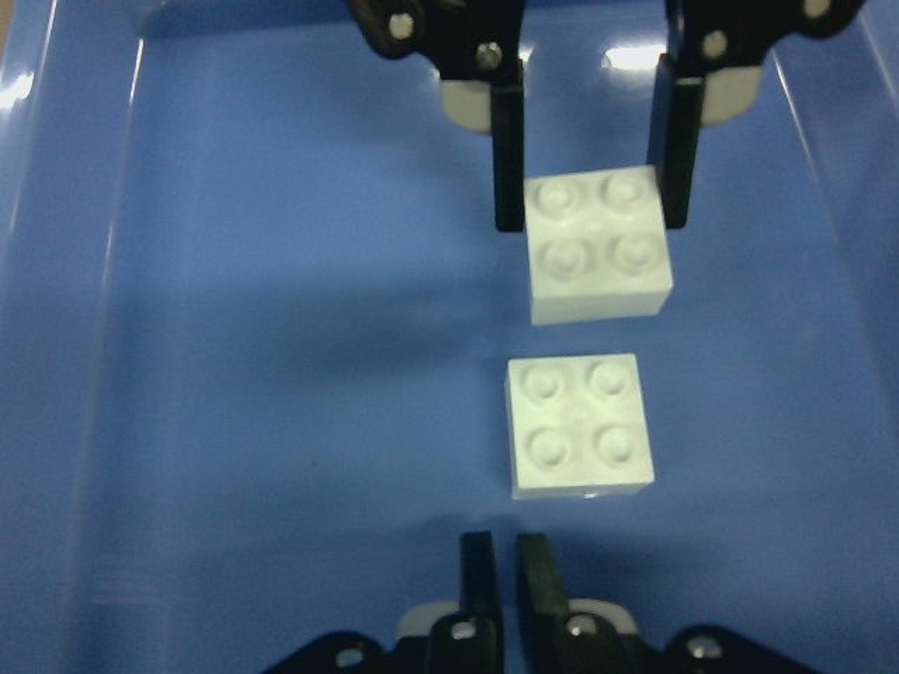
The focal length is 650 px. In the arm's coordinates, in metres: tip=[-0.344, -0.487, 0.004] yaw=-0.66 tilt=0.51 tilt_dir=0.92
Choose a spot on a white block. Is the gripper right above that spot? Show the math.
White block: at (579, 438)
Where the gripper would land: (503, 572)
Error right in the image ≈ 0.018 m
Error up in the image ≈ 0.028 m
Image right, in the arm's axes = (cos(yaw), sin(yaw)) = (cos(-0.66), sin(-0.66)) = (0.790, -0.613)
Image up, in the arm's axes = (-sin(yaw), cos(yaw)) = (0.613, 0.790)
Move = error right · image right + error up · image up = 0.018 · (0.790, -0.613) + 0.028 · (0.613, 0.790) = (0.031, 0.011) m
Goal = tip + move = (-0.344, -0.487) + (0.031, 0.011) = (-0.313, -0.476) m
Distance to move = √(0.031² + 0.011²) = 0.033 m
Lined up (within 0.02 m)? 0.033 ≥ 0.02, so no
